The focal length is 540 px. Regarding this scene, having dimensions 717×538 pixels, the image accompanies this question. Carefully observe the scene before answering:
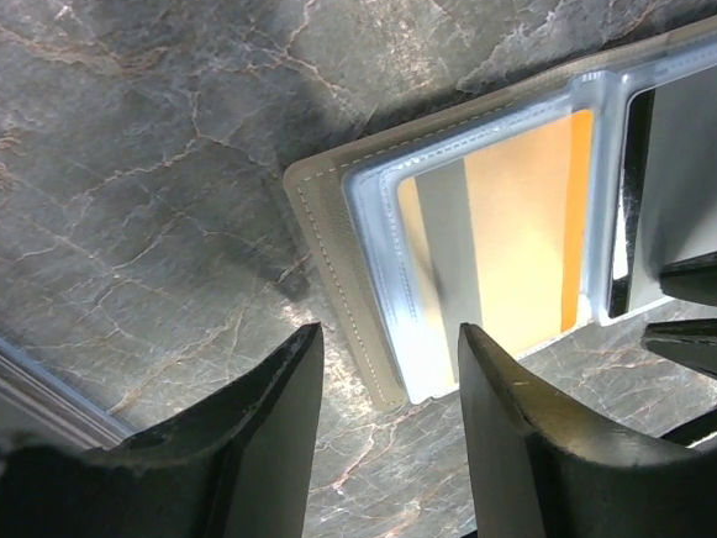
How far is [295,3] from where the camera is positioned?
0.107 metres

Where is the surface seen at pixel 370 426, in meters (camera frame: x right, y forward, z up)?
(0.005, 0.203, -0.060)

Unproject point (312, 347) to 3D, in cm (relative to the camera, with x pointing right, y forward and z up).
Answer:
(-1.0, 12.8, -1.9)

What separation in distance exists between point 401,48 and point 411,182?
0.033 metres

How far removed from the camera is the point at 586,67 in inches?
5.22

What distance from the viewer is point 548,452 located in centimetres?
6.5

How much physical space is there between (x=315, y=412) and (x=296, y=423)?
0.022 meters

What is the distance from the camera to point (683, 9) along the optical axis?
129mm

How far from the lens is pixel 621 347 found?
0.218 metres

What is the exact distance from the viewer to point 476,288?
166 millimetres

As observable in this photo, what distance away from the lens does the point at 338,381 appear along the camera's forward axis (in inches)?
7.17

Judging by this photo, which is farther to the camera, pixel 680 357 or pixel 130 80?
pixel 680 357

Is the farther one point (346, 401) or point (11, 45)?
point (346, 401)

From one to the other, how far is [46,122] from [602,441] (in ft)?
0.378

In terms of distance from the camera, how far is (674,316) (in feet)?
0.704

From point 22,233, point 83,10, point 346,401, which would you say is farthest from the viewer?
point 346,401

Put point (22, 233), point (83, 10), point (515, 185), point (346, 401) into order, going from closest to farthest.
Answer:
point (83, 10) → point (22, 233) → point (515, 185) → point (346, 401)

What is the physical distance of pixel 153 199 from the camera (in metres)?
0.125

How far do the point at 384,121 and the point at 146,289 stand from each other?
2.88 inches

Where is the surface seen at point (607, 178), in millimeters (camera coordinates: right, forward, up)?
(73, 151, 27)

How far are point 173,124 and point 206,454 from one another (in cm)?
7.6

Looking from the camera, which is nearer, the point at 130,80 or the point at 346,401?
the point at 130,80

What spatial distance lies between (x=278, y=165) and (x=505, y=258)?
7.5 cm
